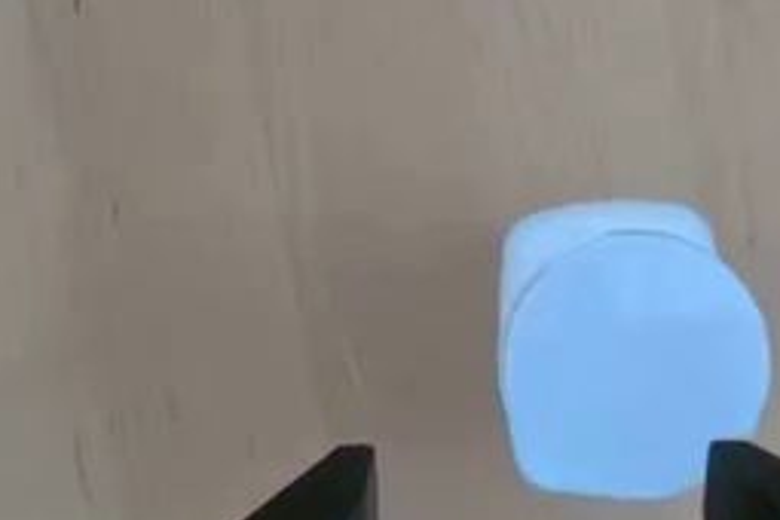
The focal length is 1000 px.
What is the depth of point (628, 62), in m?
0.220
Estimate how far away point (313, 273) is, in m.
0.226
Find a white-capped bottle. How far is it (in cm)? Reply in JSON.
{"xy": [628, 350], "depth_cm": 14.3}
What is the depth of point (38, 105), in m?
0.226
